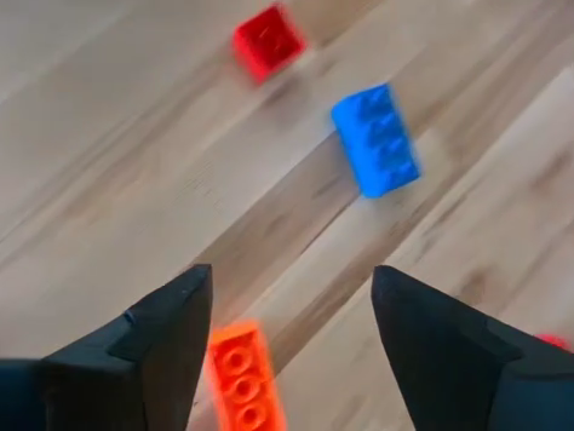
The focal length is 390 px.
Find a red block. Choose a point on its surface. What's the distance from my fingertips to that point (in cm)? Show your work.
Where the fingertips would meet: at (300, 285), depth ≈ 11.0 cm
Red block: at (268, 42), depth ≈ 22.7 cm
Forward = object depth - fingertip depth = 22.7 - 11.0 = 11.7 cm
Right of the fingertips ≈ -0.8 cm
Down from the fingertips ≈ -12.0 cm
Straight-line distance = sqrt(forward^2 + right^2 + down^2) = sqrt(11.7^2 + (-0.8)^2 + (-12.0)^2) = 16.8 cm
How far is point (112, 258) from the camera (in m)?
0.218
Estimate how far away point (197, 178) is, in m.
0.232
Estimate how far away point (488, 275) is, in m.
0.278
